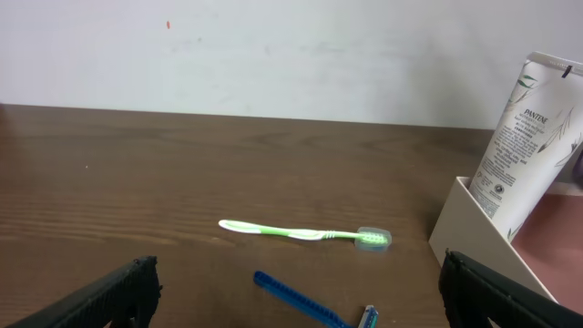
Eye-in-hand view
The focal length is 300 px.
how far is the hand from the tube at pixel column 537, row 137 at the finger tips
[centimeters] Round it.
Roughly 22 cm.
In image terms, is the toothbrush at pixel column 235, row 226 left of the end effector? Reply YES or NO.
YES.
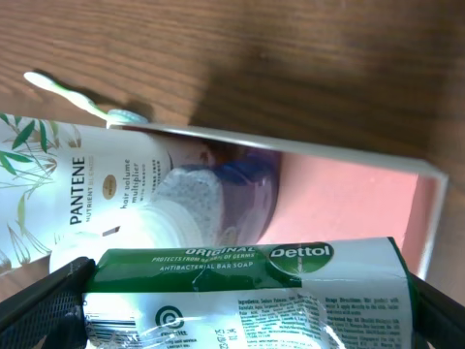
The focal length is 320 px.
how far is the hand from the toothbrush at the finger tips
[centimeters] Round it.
Roughly 25 cm.
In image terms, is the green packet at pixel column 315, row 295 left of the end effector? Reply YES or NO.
NO.
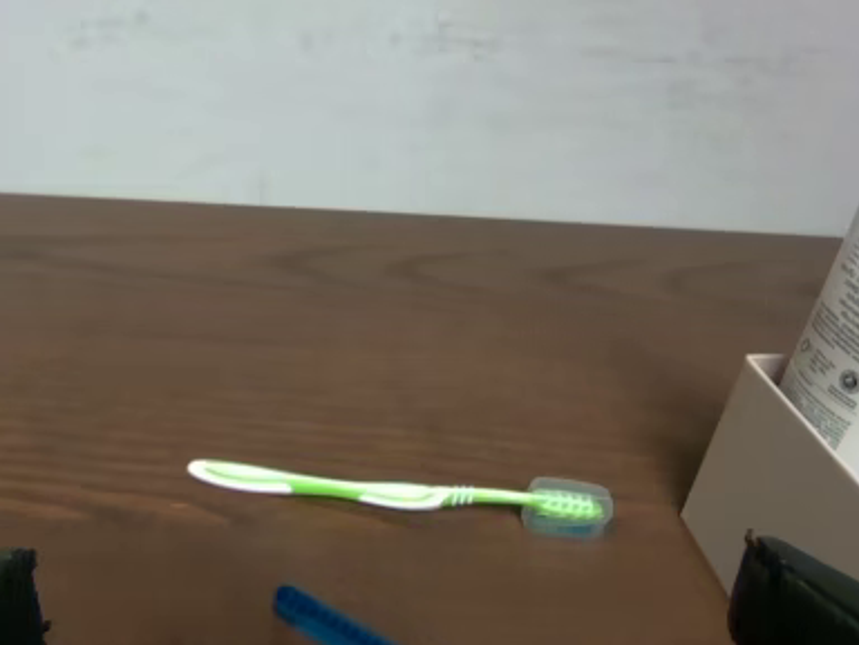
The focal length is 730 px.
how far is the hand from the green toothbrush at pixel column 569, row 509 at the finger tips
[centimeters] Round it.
Roughly 24 cm.
